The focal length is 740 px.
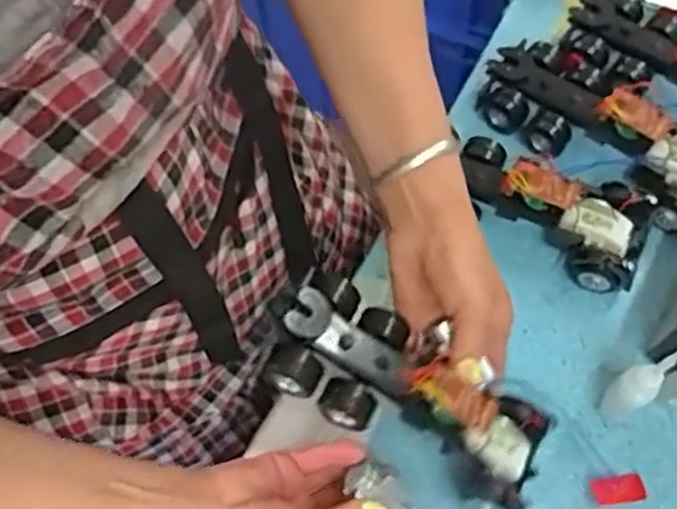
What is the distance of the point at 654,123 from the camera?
528mm

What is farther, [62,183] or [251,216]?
[251,216]

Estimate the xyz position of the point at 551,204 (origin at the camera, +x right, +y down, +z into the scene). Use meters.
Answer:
(0.146, -0.033, 0.511)

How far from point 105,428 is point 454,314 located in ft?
0.796

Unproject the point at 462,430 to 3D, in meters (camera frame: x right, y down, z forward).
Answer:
(0.072, 0.102, 0.418)

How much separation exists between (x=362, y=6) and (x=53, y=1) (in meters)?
0.211

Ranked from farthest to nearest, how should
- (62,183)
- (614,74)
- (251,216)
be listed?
(614,74), (251,216), (62,183)

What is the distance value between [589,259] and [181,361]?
287 millimetres

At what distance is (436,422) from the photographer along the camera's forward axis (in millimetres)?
422

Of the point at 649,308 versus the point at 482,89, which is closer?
the point at 649,308

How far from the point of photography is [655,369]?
0.439m

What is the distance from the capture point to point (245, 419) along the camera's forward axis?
0.637 m

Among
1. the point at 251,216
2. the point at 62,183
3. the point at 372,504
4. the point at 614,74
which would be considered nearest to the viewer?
the point at 62,183

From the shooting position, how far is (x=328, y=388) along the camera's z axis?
423 mm

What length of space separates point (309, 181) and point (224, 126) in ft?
0.402

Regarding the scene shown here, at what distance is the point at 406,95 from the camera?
405 millimetres

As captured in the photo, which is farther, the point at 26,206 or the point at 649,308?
the point at 649,308

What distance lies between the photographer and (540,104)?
22.61 inches

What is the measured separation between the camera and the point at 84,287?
39.6 centimetres

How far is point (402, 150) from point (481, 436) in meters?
0.170

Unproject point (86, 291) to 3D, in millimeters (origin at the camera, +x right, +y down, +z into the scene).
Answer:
(-134, 21, 401)

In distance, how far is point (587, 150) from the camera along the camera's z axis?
56.3 cm

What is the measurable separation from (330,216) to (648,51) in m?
0.274
